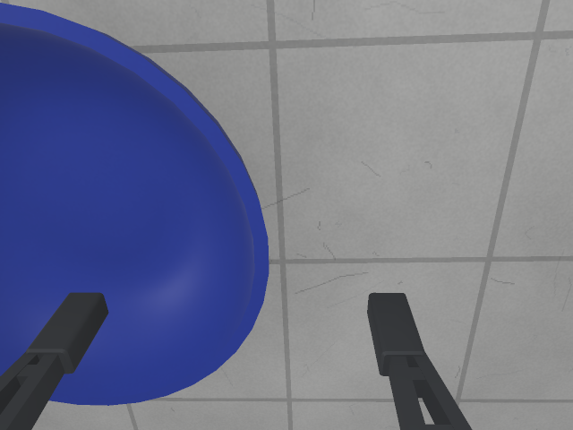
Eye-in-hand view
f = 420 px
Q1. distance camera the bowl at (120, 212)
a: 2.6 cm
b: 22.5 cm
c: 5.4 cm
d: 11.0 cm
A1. d

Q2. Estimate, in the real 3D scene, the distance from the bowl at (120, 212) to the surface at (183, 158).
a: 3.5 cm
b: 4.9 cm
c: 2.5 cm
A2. c

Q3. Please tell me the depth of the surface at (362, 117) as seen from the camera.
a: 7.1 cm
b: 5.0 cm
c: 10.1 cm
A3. c

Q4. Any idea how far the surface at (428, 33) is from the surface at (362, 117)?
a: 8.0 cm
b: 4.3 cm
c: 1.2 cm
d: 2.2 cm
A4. d

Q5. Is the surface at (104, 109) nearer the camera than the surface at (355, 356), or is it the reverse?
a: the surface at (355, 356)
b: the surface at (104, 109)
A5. b

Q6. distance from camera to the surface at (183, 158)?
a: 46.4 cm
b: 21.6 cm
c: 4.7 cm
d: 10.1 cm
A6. d

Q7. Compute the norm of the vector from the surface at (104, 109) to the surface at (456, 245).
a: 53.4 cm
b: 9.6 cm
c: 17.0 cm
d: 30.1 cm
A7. b

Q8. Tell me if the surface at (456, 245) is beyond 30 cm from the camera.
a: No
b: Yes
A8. a

